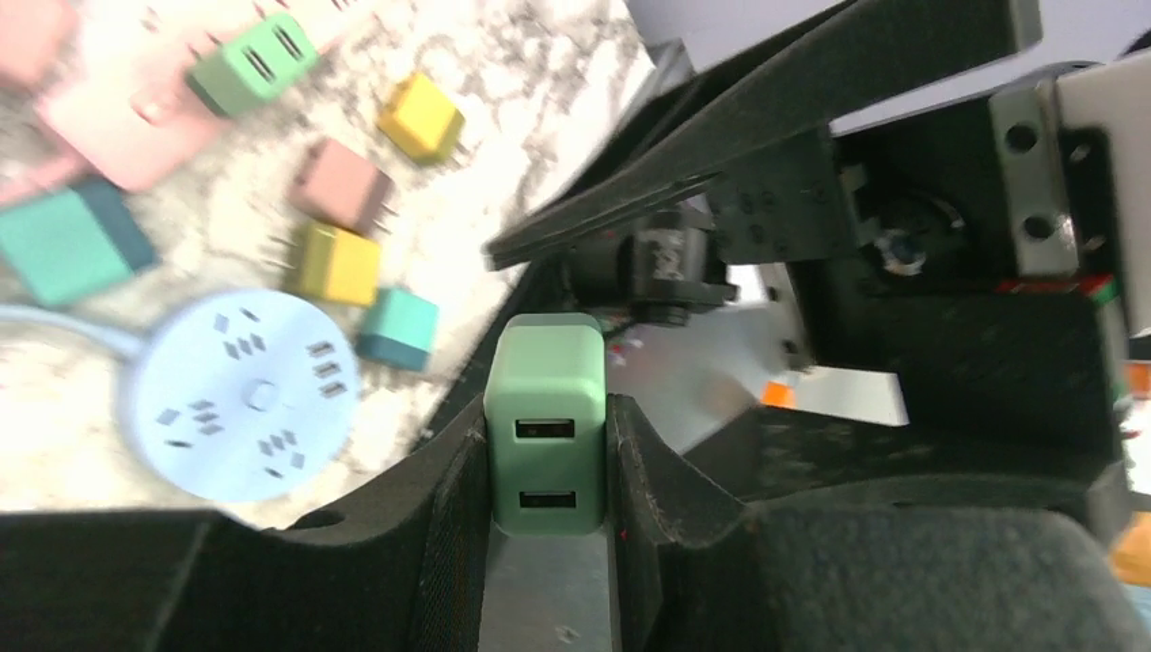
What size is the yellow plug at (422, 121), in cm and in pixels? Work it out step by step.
Actual size ≈ 4.6 cm
Edges: (398, 147), (447, 96)
Apparent size = √((447 - 398)² + (147 - 96)²) = 71 px
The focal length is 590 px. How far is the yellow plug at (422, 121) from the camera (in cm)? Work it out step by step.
Depth = focal length × actual size / apparent size = 590 × 4.6 / 71 = 38.2 cm
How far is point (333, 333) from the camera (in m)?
0.33
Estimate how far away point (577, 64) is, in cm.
52.6
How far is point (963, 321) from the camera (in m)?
0.15
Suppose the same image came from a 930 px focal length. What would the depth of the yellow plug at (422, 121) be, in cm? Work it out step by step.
Depth = focal length × actual size / apparent size = 930 × 4.6 / 71 = 60.3 cm
